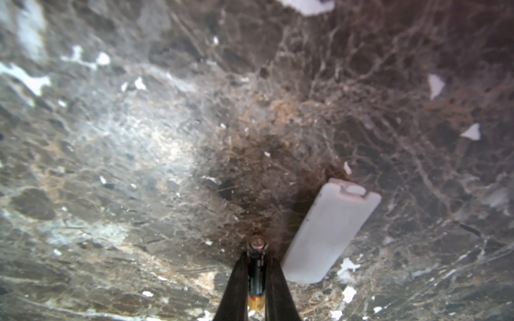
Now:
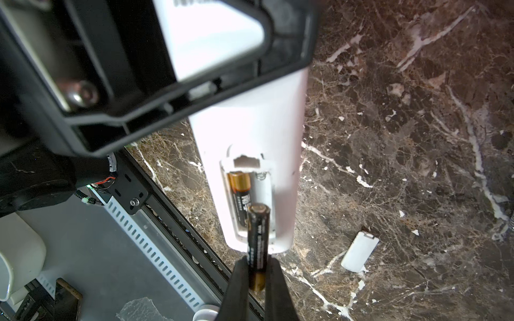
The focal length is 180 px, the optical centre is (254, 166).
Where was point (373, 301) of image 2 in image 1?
[377, 310]
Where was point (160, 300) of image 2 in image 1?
out of view
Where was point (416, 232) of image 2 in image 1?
[474, 132]
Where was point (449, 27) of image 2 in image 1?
out of view
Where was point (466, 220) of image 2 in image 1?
out of view
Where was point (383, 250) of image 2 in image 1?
[388, 210]
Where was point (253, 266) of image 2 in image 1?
moved
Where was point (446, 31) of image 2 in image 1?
out of view
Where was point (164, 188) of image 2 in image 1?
out of view
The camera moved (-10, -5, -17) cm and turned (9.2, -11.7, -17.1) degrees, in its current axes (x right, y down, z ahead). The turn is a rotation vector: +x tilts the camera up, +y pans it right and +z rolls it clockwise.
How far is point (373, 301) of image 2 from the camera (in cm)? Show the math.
Same point in image 1: (377, 310)
Lens distortion: small, but non-square pixels can throw off triangulation
Estimated depth ≈ 25.6 cm
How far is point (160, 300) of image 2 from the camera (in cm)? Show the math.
Same point in image 1: out of view, so can't triangulate
Estimated depth ≈ 36.8 cm
